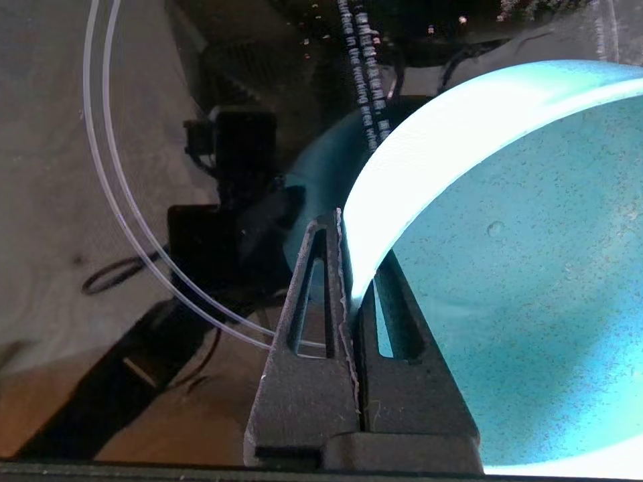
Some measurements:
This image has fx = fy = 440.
The z-distance from the camera to point (15, 353) is seventeen centimetres.
Going straight from point (180, 104) to point (50, 320) covers eleven centimetres.
The distance between the camera and point (180, 104) comes out to eighteen centimetres.
Relative to the camera, point (26, 86) sits at a depth of sixteen centimetres.
